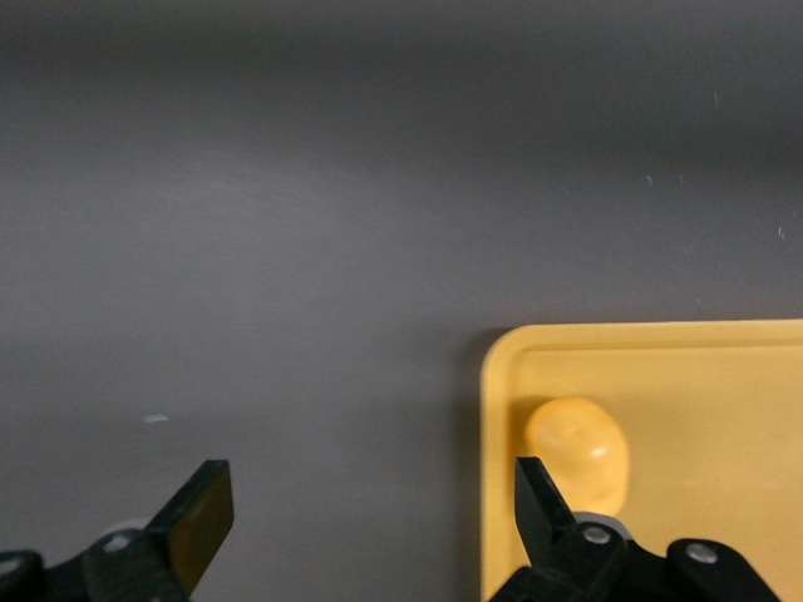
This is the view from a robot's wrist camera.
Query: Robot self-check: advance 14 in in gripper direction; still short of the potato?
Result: No
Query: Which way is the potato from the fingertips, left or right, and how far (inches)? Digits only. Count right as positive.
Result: 5.1
